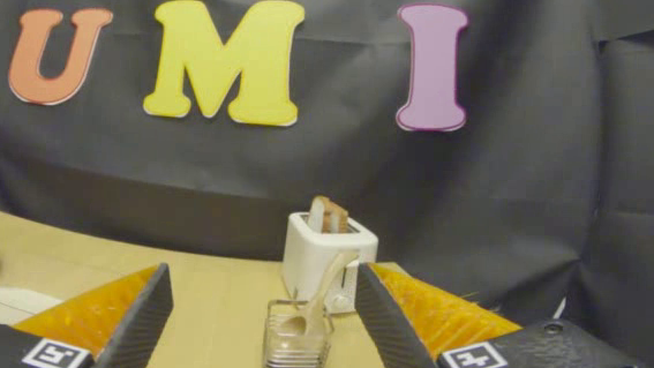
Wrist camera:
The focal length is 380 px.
> what is distance of the chopstick holder at (x=297, y=342) to the camera
I'd estimate 407 millimetres.
> Depth estimate for the point at (x=212, y=6), please.
The depth is 763 millimetres.
> What distance is the point at (x=51, y=226) from the camera at?
Roughly 796 millimetres from the viewpoint.
> Of the point at (x=458, y=128) and the point at (x=181, y=331), which has the smaller depth?
The point at (x=181, y=331).
> Less than 210 millimetres between the lens and the point at (x=31, y=303)?
No.
> Camera-to-point at (x=35, y=235) range?
About 697 millimetres from the camera.
> Compute the depth of the point at (x=302, y=49) in camera coordinates.
767 millimetres, roughly.
